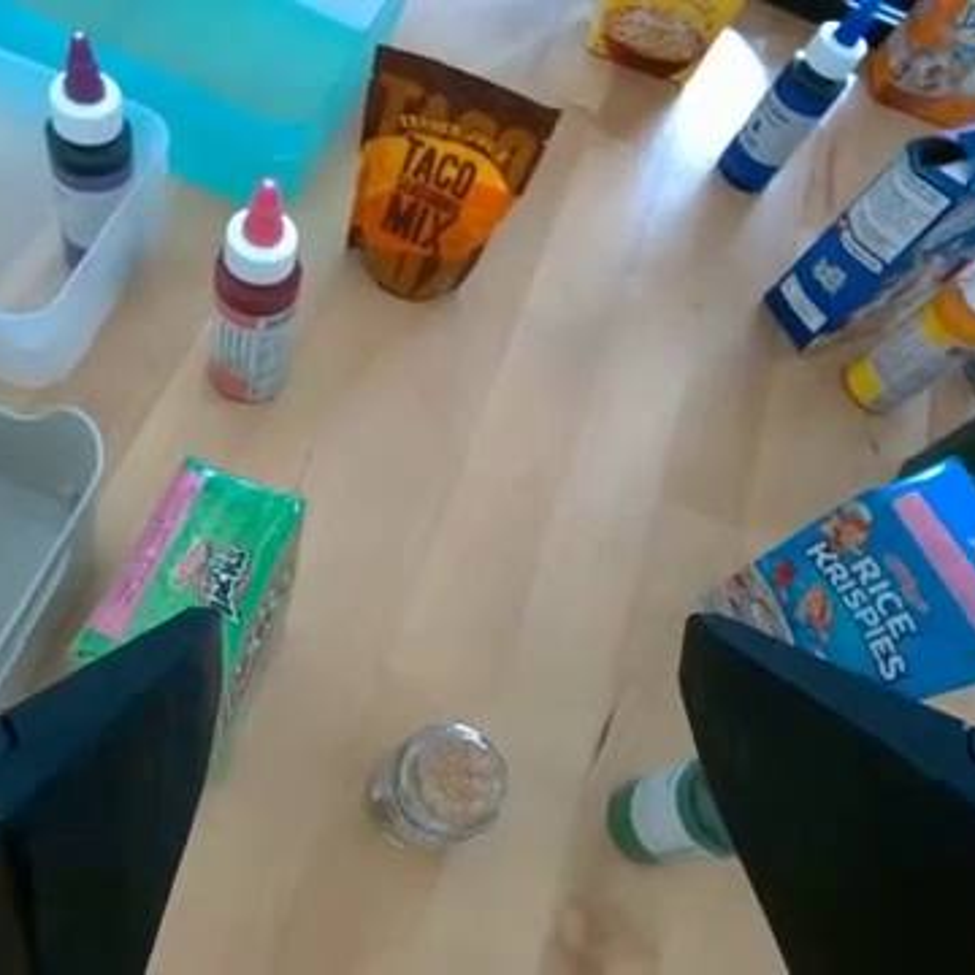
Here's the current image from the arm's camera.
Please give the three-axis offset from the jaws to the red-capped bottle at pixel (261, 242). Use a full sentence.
The fingertips will meet the red-capped bottle at pixel (261, 242) after a gripper-frame move of 2in to the left, 1in up and 10in forward.
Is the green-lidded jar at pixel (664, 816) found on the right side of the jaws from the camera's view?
Yes
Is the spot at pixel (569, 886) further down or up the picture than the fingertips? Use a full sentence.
The spot at pixel (569, 886) is further down in the picture.
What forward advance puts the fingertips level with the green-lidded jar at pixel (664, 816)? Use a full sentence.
In the gripper's forward direction, the gap from the tips to the green-lidded jar at pixel (664, 816) measures 6in.
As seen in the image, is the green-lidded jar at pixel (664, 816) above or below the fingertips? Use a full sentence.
In the image, the green-lidded jar at pixel (664, 816) is below the fingertips.
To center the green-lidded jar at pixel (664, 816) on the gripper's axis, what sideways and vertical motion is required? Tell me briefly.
Move 4in to the right and 6in down.
